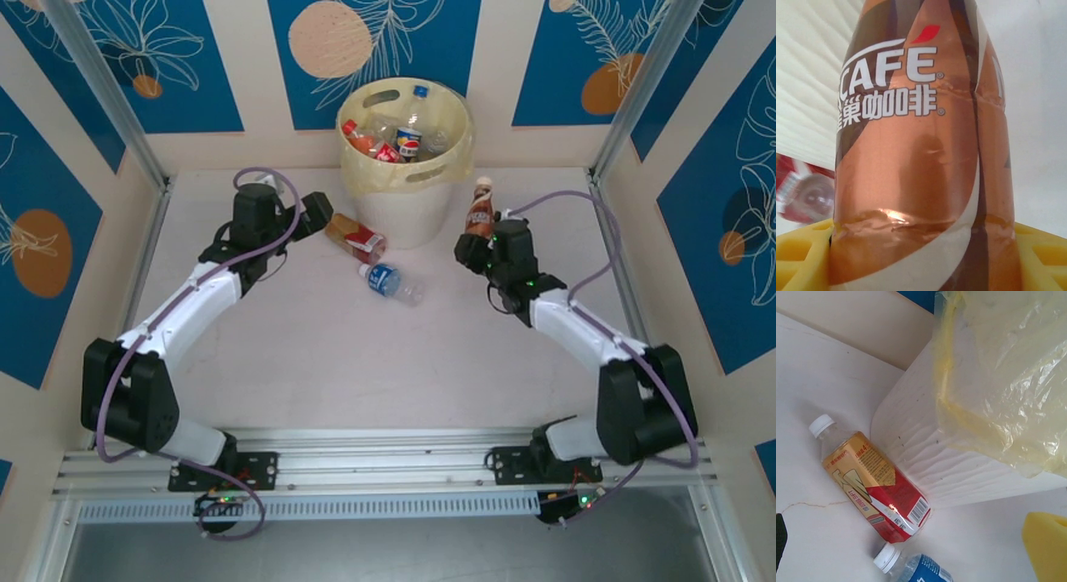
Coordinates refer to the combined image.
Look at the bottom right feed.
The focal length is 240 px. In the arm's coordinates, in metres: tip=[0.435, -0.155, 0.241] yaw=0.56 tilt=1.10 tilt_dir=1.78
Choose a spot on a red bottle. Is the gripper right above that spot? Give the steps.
Red bottle: at (872, 485)
Going straight down, the gripper lands at: (788, 559)
Gap right in the picture ≈ 0.062 m
Gap up in the picture ≈ 0.074 m
Picture right, in the arm's axes = (cos(yaw), sin(yaw)) = (cos(0.56), sin(0.56)) = (0.847, 0.531)
Picture up, in the arm's axes = (-sin(yaw), cos(yaw)) = (-0.531, 0.847)
Move = gap right * picture right + gap up * picture up = 0.062 * (0.847, 0.531) + 0.074 * (-0.531, 0.847) = (0.013, 0.096) m
Goal = tip + move = (0.435, -0.155) + (0.013, 0.096) = (0.448, -0.059) m
Distance to move = sqrt(0.013^2 + 0.096^2) = 0.097 m
Lined up (within 0.02 m)? 0.097 >= 0.02, so no
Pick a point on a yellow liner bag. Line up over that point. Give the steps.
Yellow liner bag: at (1020, 382)
Going straight down, the gripper lands at: (788, 559)
Gap right in the picture ≈ 0.076 m
Gap up in the picture ≈ 0.093 m
Picture right, in the arm's axes = (cos(yaw), sin(yaw)) = (cos(0.56), sin(0.56)) = (0.847, 0.531)
Picture up, in the arm's axes = (-sin(yaw), cos(yaw)) = (-0.531, 0.847)
Move = gap right * picture right + gap up * picture up = 0.076 * (0.847, 0.531) + 0.093 * (-0.531, 0.847) = (0.015, 0.119) m
Goal = tip + move = (0.435, -0.155) + (0.015, 0.119) = (0.450, -0.036) m
Distance to move = sqrt(0.015^2 + 0.119^2) = 0.120 m
Already lined up (within 0.02 m)? 0.120 >= 0.02, so no
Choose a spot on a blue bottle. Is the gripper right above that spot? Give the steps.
Blue bottle: at (914, 568)
Going straight down, the gripper lands at: (788, 559)
Gap right in the picture ≈ 0.126 m
Gap up in the picture ≈ -0.007 m
Picture right, in the arm's axes = (cos(yaw), sin(yaw)) = (cos(0.56), sin(0.56)) = (0.847, 0.531)
Picture up, in the arm's axes = (-sin(yaw), cos(yaw)) = (-0.531, 0.847)
Move = gap right * picture right + gap up * picture up = 0.126 * (0.847, 0.531) + (-0.007) * (-0.531, 0.847) = (0.110, 0.061) m
Goal = tip + move = (0.435, -0.155) + (0.110, 0.061) = (0.545, -0.094) m
Distance to move = sqrt(0.110^2 + 0.061^2) = 0.126 m
Lined up (within 0.02 m)? 0.126 >= 0.02, so no
